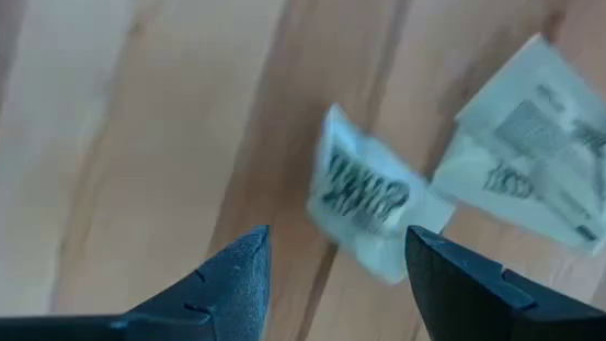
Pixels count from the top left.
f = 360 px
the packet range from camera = 4.7 inches
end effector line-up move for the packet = 0.4 inches to the right, then 0.2 inches up
